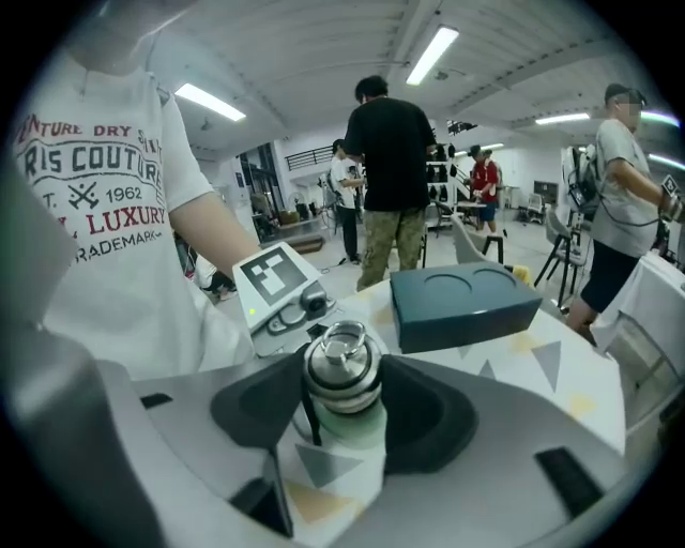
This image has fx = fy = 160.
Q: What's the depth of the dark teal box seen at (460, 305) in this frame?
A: 0.198 m
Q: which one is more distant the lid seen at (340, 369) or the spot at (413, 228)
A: The spot at (413, 228)
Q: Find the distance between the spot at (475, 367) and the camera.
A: 0.171 m
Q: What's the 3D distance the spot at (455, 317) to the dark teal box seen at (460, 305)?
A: 0.026 m
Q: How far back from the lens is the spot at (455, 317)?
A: 0.184 m
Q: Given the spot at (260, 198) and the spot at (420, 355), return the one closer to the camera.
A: The spot at (420, 355)
